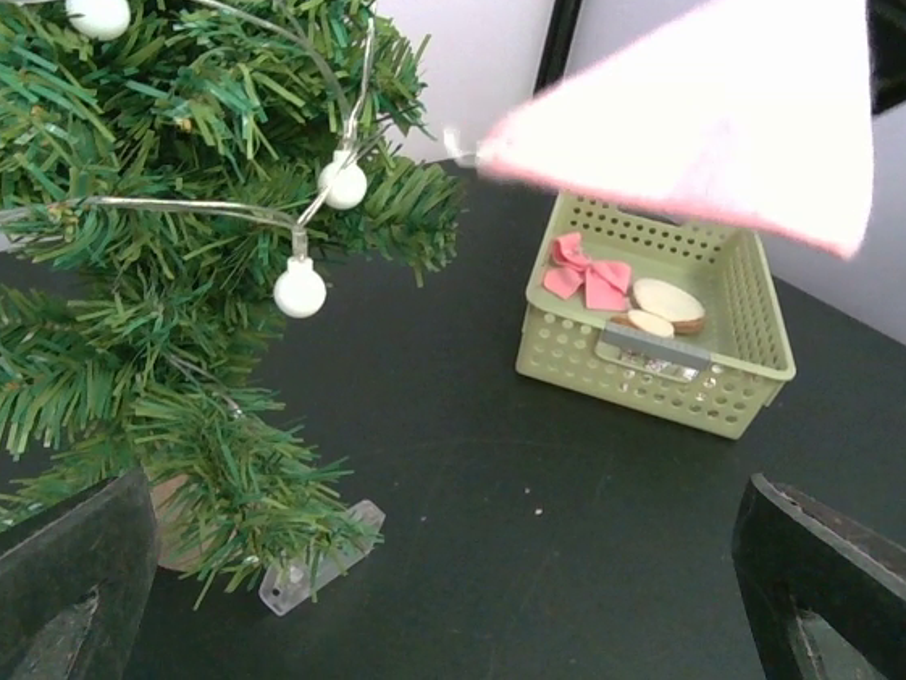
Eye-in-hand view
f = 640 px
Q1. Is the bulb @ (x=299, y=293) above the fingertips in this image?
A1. Yes.

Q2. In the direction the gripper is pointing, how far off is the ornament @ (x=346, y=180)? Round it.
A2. 12 centimetres or so.

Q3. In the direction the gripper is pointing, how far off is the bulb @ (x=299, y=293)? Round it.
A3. 10 centimetres or so.

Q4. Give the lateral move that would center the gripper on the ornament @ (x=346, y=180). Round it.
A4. Close to 3 centimetres to the left.

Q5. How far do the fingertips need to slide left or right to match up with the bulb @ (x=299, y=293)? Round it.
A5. That's 5 centimetres to the left.

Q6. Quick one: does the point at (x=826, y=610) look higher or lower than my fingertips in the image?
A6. In the image, the point at (x=826, y=610) appears lower than the fingertips.

